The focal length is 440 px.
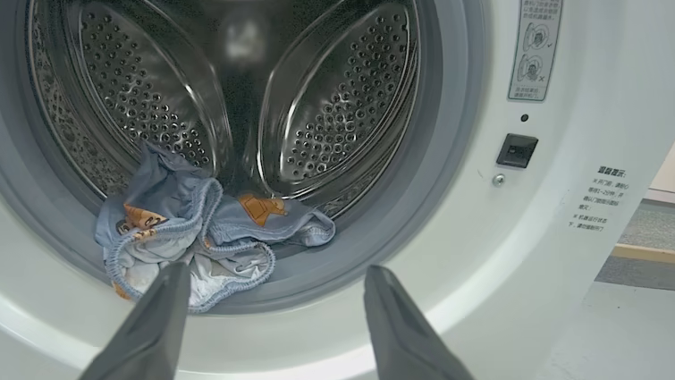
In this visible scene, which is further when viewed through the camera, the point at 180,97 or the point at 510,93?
the point at 180,97

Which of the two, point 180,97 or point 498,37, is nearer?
point 498,37

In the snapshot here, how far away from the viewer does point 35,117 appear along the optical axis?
1.026ft

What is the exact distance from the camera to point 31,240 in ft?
1.005

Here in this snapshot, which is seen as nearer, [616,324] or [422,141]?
[422,141]

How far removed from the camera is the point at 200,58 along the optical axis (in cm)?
61.4

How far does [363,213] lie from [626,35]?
19.8 centimetres

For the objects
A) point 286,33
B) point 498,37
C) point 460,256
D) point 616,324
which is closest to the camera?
point 498,37

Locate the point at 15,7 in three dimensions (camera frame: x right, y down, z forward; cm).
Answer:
(-20.5, -11.8, 26.8)

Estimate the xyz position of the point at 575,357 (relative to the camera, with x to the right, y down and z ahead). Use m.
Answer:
(0.487, 0.345, 0.930)

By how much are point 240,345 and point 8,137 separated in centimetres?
24.3

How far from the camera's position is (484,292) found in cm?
35.5

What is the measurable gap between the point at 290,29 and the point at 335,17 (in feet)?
0.204

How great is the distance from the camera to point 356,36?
624mm

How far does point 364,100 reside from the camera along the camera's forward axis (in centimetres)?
65.2

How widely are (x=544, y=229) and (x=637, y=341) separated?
0.924 metres

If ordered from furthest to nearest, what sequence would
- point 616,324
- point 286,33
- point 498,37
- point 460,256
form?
1. point 616,324
2. point 286,33
3. point 460,256
4. point 498,37

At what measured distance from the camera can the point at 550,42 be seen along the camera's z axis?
11.43 inches

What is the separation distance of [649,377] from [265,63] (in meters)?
0.970

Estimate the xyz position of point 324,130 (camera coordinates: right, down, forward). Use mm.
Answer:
(-21, -88, 674)

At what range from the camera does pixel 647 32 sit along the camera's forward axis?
0.277m

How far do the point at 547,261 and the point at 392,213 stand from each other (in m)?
0.123

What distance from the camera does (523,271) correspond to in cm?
34.6
